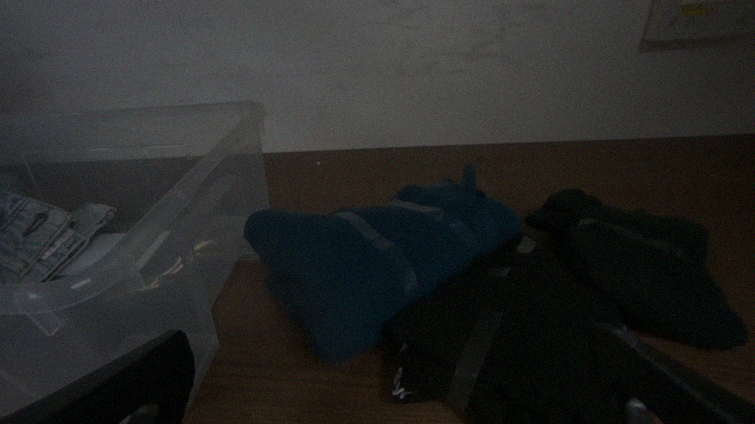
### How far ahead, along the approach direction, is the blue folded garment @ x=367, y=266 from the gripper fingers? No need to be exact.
about 15 centimeters

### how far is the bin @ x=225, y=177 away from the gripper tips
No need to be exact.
about 27 centimeters

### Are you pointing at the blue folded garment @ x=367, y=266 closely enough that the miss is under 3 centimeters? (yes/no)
no

